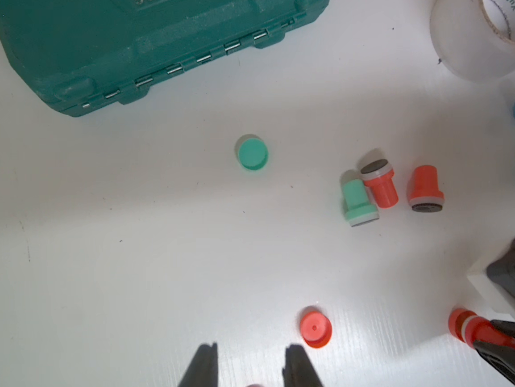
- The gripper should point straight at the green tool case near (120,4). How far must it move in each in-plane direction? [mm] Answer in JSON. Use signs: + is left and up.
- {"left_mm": 89, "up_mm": 102}
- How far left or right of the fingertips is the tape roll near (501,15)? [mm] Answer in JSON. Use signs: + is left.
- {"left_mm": -246}
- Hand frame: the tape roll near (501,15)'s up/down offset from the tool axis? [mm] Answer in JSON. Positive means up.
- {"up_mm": 100}
